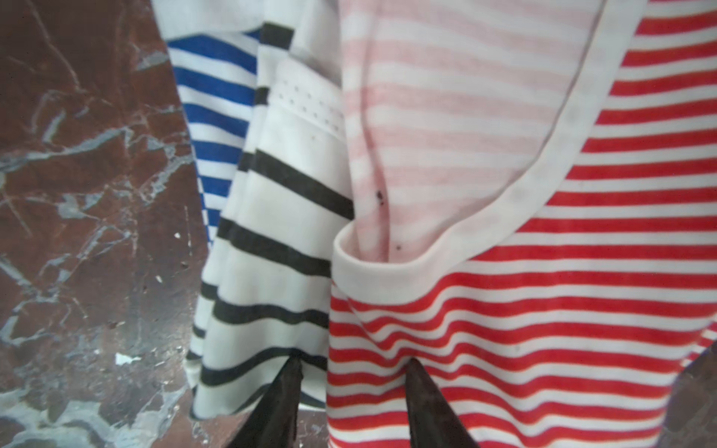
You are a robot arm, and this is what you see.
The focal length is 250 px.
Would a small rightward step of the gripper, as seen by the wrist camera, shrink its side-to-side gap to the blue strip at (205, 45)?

no

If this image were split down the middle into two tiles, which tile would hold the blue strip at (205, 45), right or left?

left

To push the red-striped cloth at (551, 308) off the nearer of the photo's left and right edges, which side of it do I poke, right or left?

left

